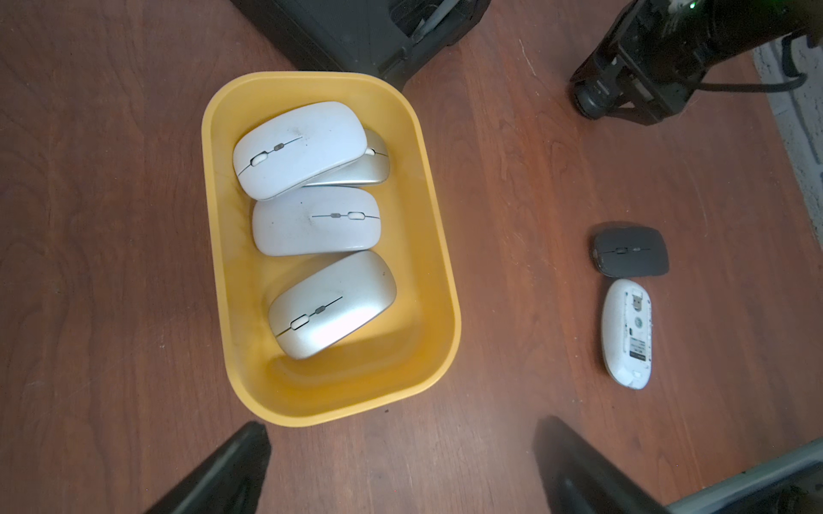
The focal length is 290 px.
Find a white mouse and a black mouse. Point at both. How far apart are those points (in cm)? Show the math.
White mouse: pixel (313, 140), depth ≈ 23.5 cm
Black mouse: pixel (630, 252), depth ≈ 34.8 cm
Difference in the image plane ≈ 35.7 cm
Depth difference = 34.8 - 23.5 = 11.3 cm
Straight-line distance = sqrt(difference in the image plane^2 + depth difference^2) = sqrt(35.7^2 + 11.3^2) = 37.4 cm
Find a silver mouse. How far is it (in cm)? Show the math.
Location: (349, 291)
Edge pixels: (275, 337), (389, 270)
Size in the image = sqrt((389 - 275)^2 + (337 - 270)^2) = 132 px
Real size ≈ 10.9 cm
Depth = focal length * real size / size in the image = 290 * 10.9 / 132 = 23.9 cm
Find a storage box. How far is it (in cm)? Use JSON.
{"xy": [395, 356], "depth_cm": 26.9}
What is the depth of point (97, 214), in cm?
23.7
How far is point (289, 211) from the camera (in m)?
0.249
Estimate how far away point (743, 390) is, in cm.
37.3
